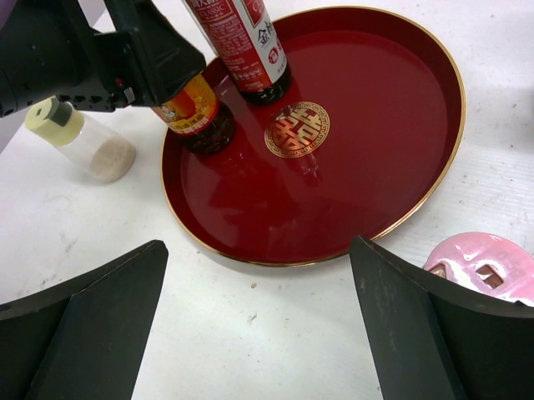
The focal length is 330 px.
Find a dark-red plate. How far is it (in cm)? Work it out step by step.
Position in the image: (450, 125)
Edges: (180, 222), (448, 53)
Apparent size = √((448 - 180)² + (222 - 53)²) = 317 px
Real size ≈ 28.9 cm
Distance from the camera = focal length · real size / apparent size = 330 · 28.9 / 317 = 30.1 cm
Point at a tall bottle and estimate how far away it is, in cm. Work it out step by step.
Position in the image: (246, 50)
Edges: (220, 56), (272, 23)
Apparent size = √((272 - 220)² + (56 - 23)²) = 62 px
Real size ≈ 5.8 cm
Distance from the camera = focal length · real size / apparent size = 330 · 5.8 / 62 = 30.9 cm
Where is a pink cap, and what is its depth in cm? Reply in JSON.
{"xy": [488, 267], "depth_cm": 14.2}
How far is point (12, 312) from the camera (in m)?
0.070
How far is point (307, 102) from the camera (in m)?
0.350
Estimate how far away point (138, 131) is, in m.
0.439
